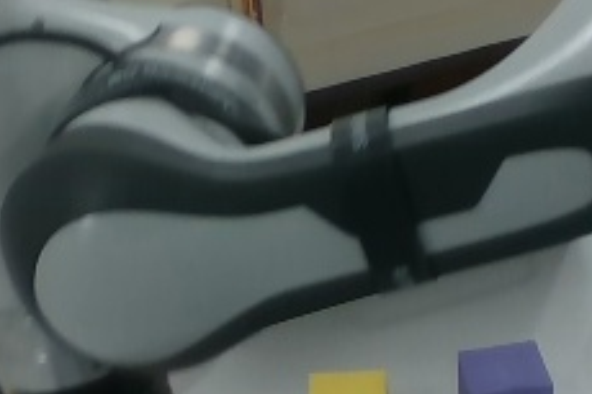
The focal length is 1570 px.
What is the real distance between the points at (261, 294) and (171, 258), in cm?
3.7
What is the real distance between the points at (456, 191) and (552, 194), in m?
0.034
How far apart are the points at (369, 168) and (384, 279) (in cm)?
4.6
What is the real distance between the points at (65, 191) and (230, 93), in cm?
9.1
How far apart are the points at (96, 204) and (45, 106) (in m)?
0.110
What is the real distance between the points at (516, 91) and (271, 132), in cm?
12.3
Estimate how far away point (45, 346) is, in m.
0.701
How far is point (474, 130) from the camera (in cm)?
54.3
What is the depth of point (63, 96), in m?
0.658
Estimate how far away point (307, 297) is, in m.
0.577
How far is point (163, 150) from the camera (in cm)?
57.4
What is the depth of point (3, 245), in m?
0.596
